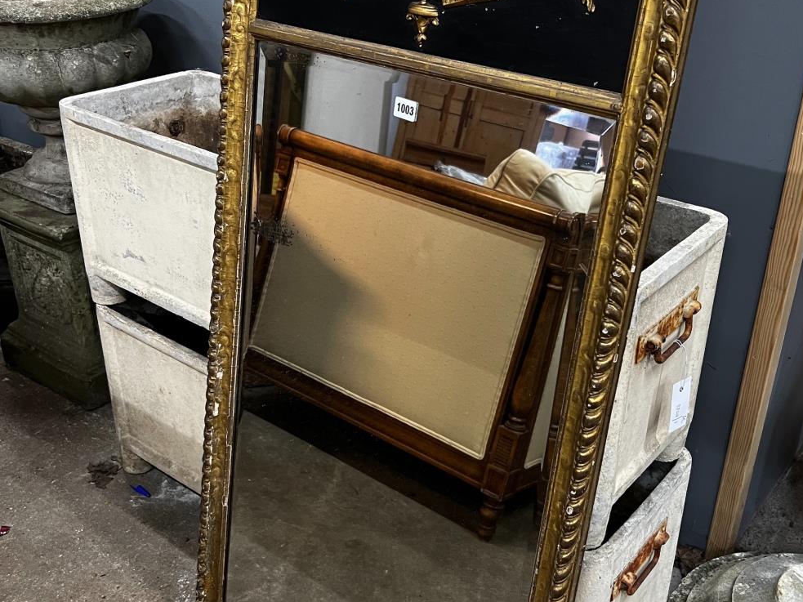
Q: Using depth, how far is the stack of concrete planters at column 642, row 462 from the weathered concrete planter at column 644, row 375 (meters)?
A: Roughly 0.16 m
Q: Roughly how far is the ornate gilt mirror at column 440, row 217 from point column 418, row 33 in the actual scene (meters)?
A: Roughly 0.24 m
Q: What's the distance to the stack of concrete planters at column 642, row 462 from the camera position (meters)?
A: Roughly 1.69 m
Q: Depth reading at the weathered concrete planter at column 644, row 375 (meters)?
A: Roughly 1.59 m
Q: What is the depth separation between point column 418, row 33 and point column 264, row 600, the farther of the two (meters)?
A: Roughly 0.43 m
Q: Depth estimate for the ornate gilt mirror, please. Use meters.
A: Roughly 1.55 m
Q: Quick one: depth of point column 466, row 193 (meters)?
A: Roughly 1.51 m
